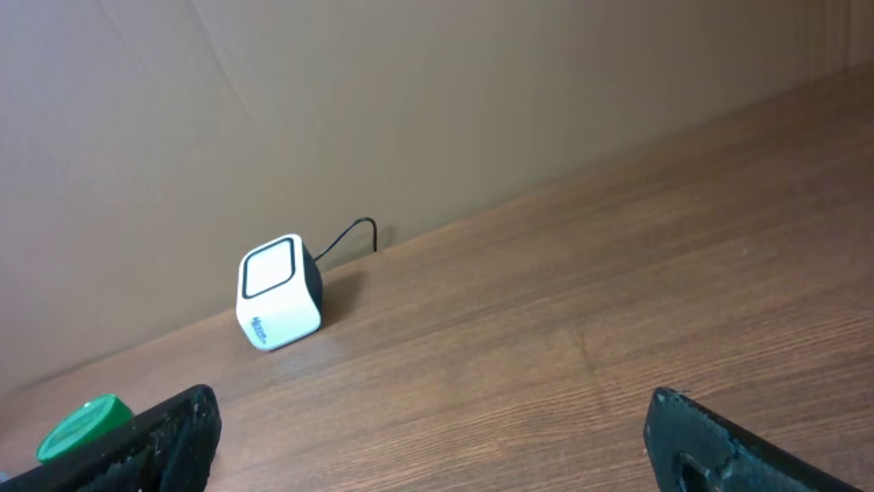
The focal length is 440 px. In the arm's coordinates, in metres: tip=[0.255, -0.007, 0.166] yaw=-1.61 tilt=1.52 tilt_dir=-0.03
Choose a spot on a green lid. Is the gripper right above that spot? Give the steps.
Green lid: pixel (104, 412)
Spot straight below the gripper: below the picture
Gap right in the picture ~ -0.345 m
Gap up in the picture ~ 0.199 m
Picture right, in the arm's axes = (cos(yaw), sin(yaw)) = (cos(-1.61), sin(-1.61)) = (-0.039, -0.999)
Picture up, in the arm's axes = (-sin(yaw), cos(yaw)) = (0.999, -0.039)
Move = gap right * picture right + gap up * picture up = -0.345 * (-0.039, -0.999) + 0.199 * (0.999, -0.039) = (0.212, 0.337) m
Target = tip + move = (0.255, -0.007) + (0.212, 0.337) = (0.467, 0.330) m
Distance to move = sqrt(0.212**2 + 0.337**2) = 0.398 m
Lined up (within 0.02 m)? 0.398 >= 0.02, so no
